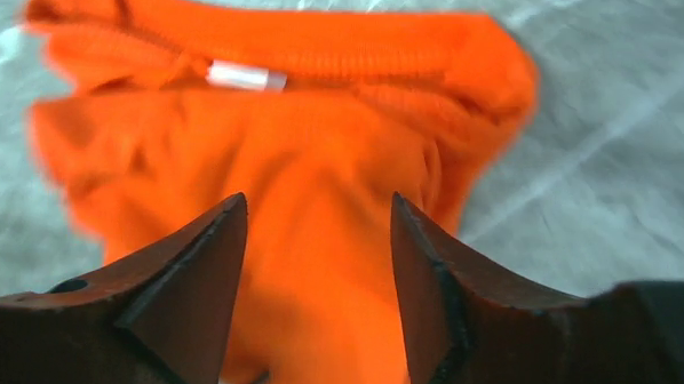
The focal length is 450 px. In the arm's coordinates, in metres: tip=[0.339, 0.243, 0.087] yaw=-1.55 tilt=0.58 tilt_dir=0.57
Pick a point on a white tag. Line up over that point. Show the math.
White tag: at (225, 74)
Where the gripper would land: (352, 159)
Offset right in the image ≈ -0.059 m
Offset up in the image ≈ 0.030 m
Image right, in the arm's axes = (cos(yaw), sin(yaw)) = (cos(-1.55), sin(-1.55)) = (0.021, -1.000)
Image up, in the arm's axes = (-sin(yaw), cos(yaw)) = (1.000, 0.021)
Move = offset right × image right + offset up × image up = -0.059 × (0.021, -1.000) + 0.030 × (1.000, 0.021) = (0.029, 0.060) m
Target = tip + move = (0.339, 0.243) + (0.029, 0.060) = (0.368, 0.303) m
Distance to move = √(0.029² + 0.060²) = 0.067 m
Lined up to begin with (within 0.02 m)? 0.067 ≥ 0.02, so no
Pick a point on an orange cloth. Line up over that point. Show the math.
Orange cloth: at (404, 103)
Where the gripper would land: (352, 159)
Offset right in the image ≈ 0.017 m
Offset up in the image ≈ 0.023 m
Image right, in the arm's axes = (cos(yaw), sin(yaw)) = (cos(-1.55), sin(-1.55)) = (0.021, -1.000)
Image up, in the arm's axes = (-sin(yaw), cos(yaw)) = (1.000, 0.021)
Move = offset right × image right + offset up × image up = 0.017 × (0.021, -1.000) + 0.023 × (1.000, 0.021) = (0.023, -0.017) m
Target = tip + move = (0.339, 0.243) + (0.023, -0.017) = (0.362, 0.226) m
Distance to move = √(0.023² + (-0.017)²) = 0.029 m
Lined up to begin with (within 0.02 m)? 0.029 ≥ 0.02, so no
